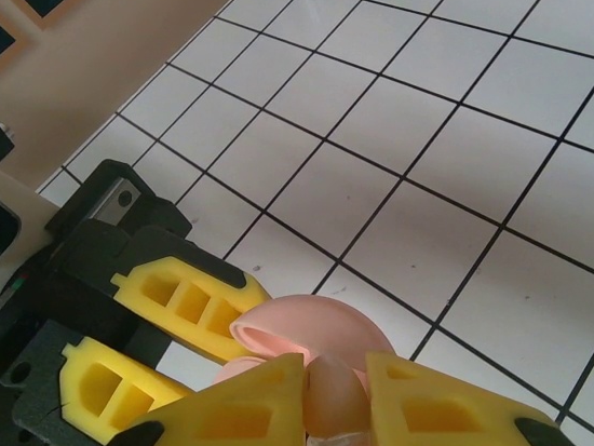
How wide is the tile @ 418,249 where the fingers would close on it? 9.2 cm
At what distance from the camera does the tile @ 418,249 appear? 36.4 cm
